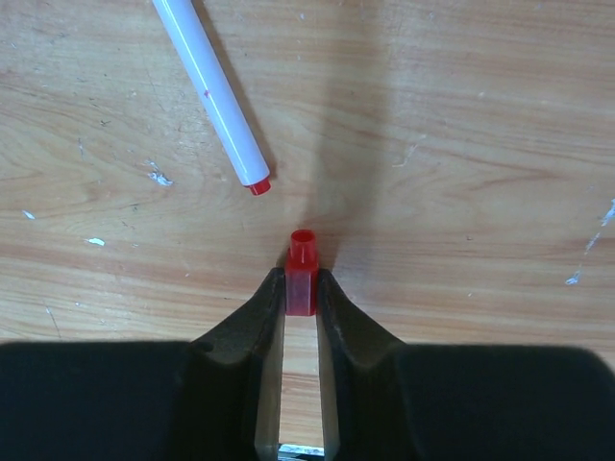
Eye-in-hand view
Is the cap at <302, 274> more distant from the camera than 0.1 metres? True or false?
true
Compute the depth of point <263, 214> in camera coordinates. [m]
That's 0.137 metres.
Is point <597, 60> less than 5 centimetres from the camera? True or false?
false
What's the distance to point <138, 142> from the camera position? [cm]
I'd say 12.5 centimetres.
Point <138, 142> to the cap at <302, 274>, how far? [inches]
I'd say 2.8 inches.
